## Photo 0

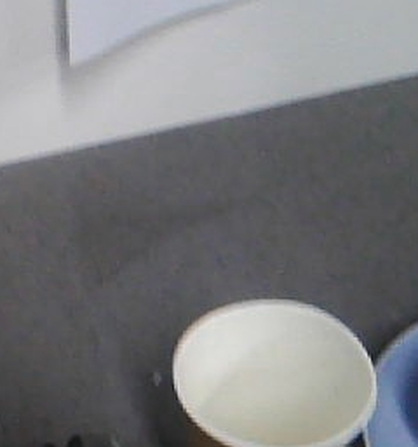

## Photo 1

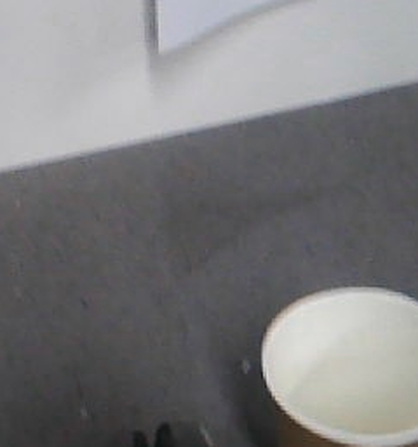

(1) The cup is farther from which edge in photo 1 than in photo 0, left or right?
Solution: left
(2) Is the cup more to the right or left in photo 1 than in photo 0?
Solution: right
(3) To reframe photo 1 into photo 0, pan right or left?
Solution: right
